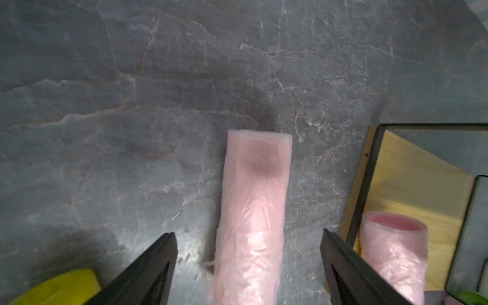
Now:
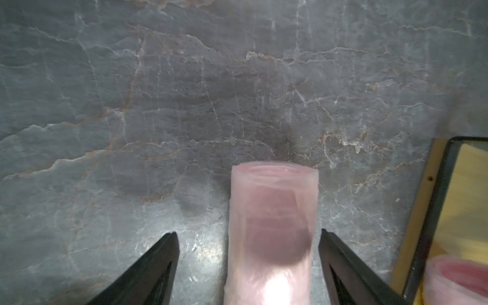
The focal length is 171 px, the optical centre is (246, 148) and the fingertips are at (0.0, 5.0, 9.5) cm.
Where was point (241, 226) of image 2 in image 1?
[236, 171]
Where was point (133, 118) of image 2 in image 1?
[143, 84]
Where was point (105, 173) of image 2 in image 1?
[114, 130]
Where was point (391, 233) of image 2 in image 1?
[340, 196]
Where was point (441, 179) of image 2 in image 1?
[372, 155]
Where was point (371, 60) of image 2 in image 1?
[330, 63]
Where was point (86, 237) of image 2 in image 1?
[91, 189]
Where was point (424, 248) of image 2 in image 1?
[361, 205]
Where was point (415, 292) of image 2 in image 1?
[354, 239]
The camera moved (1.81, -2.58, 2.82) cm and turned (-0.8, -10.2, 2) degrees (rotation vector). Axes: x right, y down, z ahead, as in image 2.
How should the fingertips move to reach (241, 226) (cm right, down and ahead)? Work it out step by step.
Match in image 1: (236, 171)
Lens distortion: small
Corrected for the turn = (236, 171) rotated by (0.8, 10.2, -2) degrees = (267, 168)
Parallax in y = 168 - 226 = -58 px
Pixels from centre = 168 - 148 = 20 px
Depth = (focal length * move down - pixels from centre * move ahead) / parallax = (171 * (-2.58) - 20 * 2.82) / (-58) = (-441.18 - 56.4) / (-58) = -497.58 / (-58) = 8.6 cm
Right of the camera ~ -0.2 cm
Down from the camera ~ 3.7 cm
From the fingertips = (right, down, depth) - fingertips = (-0.2, 3.7, 8.6) - (0.0, 5.0, 9.5) = (-0.2, -1.3, -0.9) cm
Between the fingers? maybe
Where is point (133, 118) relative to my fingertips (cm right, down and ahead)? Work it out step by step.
Match in image 1: (143, 84)
Lens distortion: small
Corrected for the turn = (143, 84) rotated by (0.8, 10.2, -2) degrees = (178, 90)
Parallax in x = 178 - 133 = 45 px
Pixels from centre = 178 - 246 = -68 px
Depth = (focal length * move right - pixels from centre * move ahead) / parallax = (171 * 1.81 - (-68) * 2.82) / 45 = (309.51 - (-191.76)) / 45 = 501.27 / 45 = 11.1 cm
Right of the camera ~ -7.4 cm
Down from the camera ~ -1.8 cm
From the fingertips = (right, down, depth) - fingertips = (-7.4, -1.8, 11.1) - (0.0, 5.0, 9.5) = (-7.4, -6.8, 1.6) cm
Between the fingers? no
